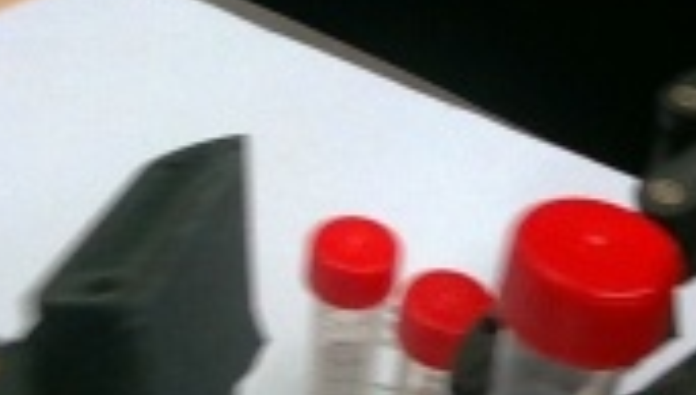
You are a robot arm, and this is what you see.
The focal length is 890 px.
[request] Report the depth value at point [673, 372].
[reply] about 11.8 centimetres
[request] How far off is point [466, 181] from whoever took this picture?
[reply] about 43.7 centimetres
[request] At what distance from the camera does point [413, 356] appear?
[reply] about 18.6 centimetres
